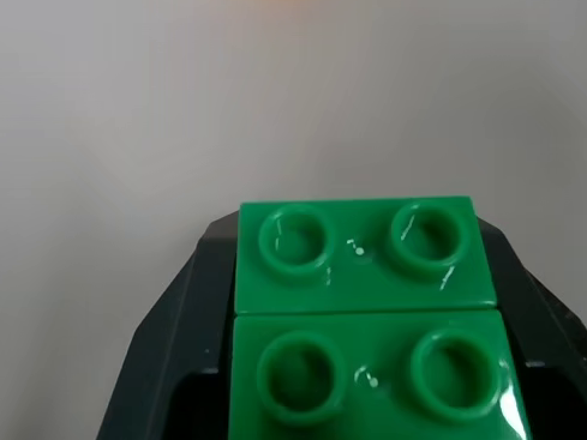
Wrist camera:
Find the depth of the spot at 189,321. Roughly is fine. Don't use digits.
Three inches.
Estimate the distance between the camera and the spot at 289,276. Roughly is fine. Don't use digits.
Three inches.
Judge whether the green cube located at 373,333 lies more than 5 inches away from the camera.
No.
